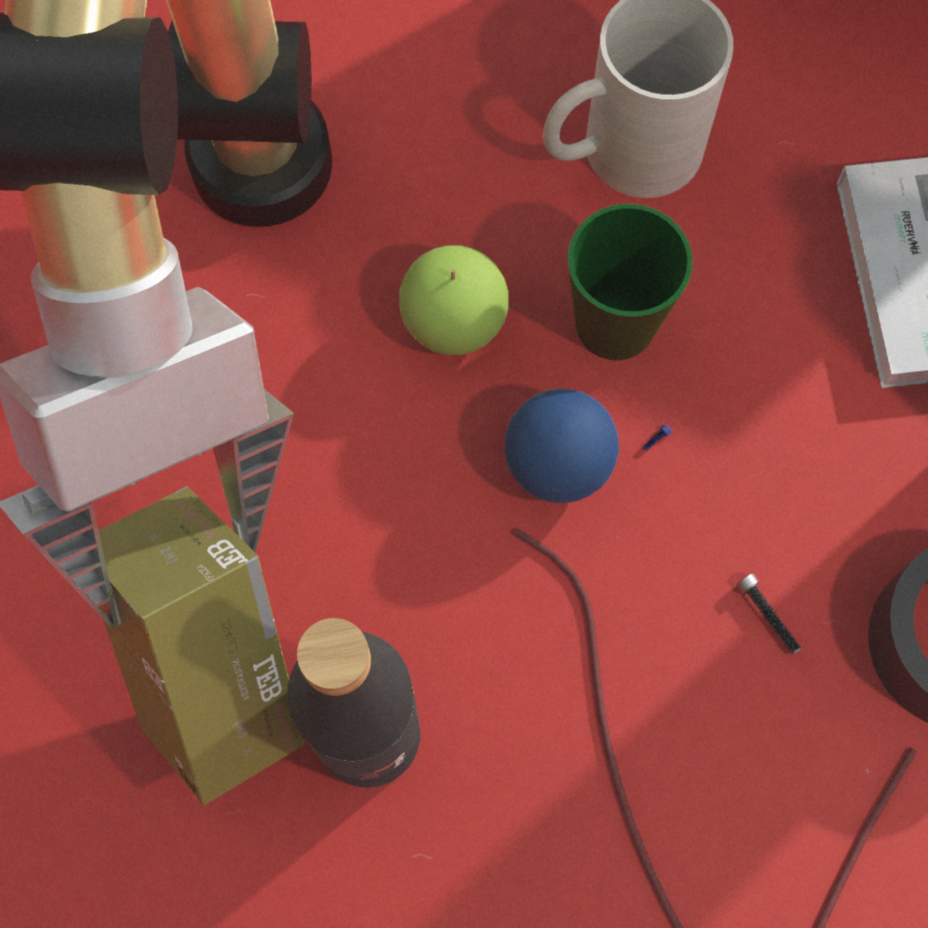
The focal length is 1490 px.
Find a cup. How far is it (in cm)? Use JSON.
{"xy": [625, 277], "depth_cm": 91.5}
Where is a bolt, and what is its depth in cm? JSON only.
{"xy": [766, 611], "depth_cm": 85.7}
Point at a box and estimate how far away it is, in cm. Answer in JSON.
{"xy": [198, 643], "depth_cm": 71.6}
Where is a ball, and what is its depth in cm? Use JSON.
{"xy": [561, 445], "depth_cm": 83.0}
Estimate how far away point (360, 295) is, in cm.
93.1
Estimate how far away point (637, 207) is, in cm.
85.1
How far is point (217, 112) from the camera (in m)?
0.843
